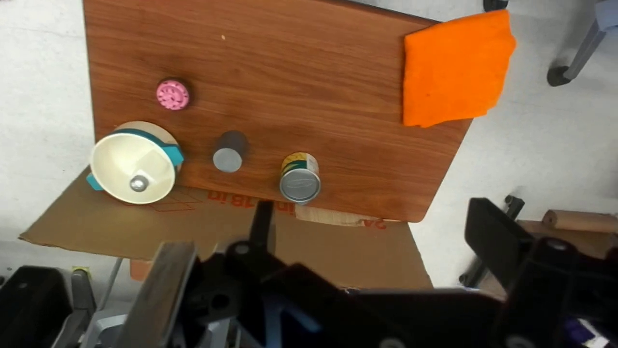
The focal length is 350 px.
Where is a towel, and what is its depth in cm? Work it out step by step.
Location: (456, 70)
Edges: (403, 80), (509, 59)
Span in pixels = sqrt((509 - 403)^2 + (80 - 59)^2) = 108 px
Real span: about 15.5 cm
Depth = focal length * real span / span in pixels = 350 * 15.5 / 108 = 50.2 cm
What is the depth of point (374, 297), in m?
0.096
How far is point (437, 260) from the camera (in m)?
1.789
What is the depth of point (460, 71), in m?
0.528
